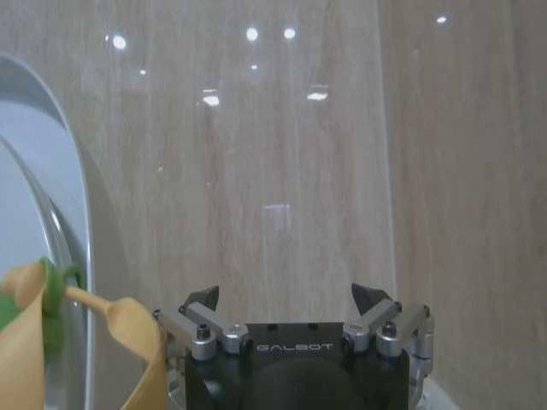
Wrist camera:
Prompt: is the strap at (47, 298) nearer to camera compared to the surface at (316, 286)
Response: Yes

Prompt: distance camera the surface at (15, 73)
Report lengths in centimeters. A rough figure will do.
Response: Somewhere near 24 centimeters.

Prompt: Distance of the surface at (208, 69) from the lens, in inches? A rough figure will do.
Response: I'd estimate 20 inches.

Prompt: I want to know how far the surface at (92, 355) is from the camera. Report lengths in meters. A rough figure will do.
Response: I'd say 0.14 meters.

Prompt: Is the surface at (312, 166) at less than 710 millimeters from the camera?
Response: Yes

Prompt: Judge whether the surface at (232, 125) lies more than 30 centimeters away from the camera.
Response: Yes

